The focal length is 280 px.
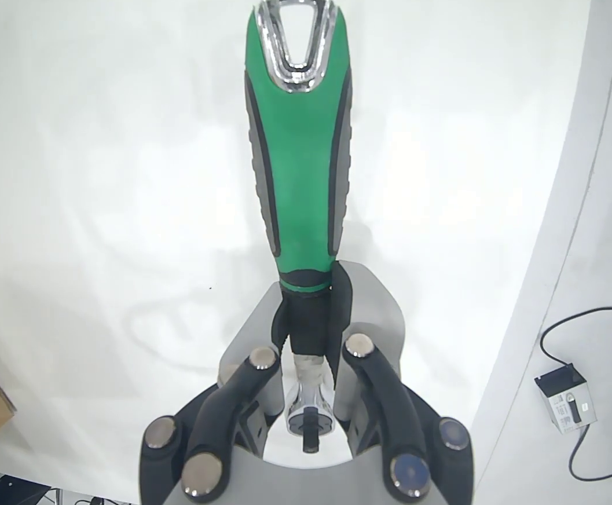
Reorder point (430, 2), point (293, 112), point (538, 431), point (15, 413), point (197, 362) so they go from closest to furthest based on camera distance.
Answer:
point (293, 112) < point (430, 2) < point (197, 362) < point (15, 413) < point (538, 431)

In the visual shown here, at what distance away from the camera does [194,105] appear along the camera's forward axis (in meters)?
0.118

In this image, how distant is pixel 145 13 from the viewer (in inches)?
4.20

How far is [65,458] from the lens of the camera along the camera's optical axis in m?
0.266

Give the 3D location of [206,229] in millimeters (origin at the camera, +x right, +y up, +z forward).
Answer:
(-49, 10, 141)

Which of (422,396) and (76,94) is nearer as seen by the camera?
(76,94)

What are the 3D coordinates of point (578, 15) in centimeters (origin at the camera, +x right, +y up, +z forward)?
(9.7, 8.6, 8.8)

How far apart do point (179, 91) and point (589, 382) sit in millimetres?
1389

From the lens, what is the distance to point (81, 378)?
0.675 ft

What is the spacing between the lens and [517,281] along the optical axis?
0.129 m

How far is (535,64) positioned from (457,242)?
2.92 inches

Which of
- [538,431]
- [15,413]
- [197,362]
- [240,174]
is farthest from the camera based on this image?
[538,431]

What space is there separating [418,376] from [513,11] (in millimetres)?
176

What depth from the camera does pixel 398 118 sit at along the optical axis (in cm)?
11.0

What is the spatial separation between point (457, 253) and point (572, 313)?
3.248ft

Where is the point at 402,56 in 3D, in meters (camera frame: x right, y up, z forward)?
(0.035, 0.072, 0.102)

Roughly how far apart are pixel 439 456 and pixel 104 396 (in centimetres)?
24.9

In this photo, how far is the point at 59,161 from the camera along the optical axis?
136mm

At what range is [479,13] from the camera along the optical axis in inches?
3.67

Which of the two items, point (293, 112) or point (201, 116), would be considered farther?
point (201, 116)

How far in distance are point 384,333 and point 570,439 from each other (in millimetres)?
1558

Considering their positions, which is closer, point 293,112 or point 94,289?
point 293,112

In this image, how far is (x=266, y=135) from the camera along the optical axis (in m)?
0.071
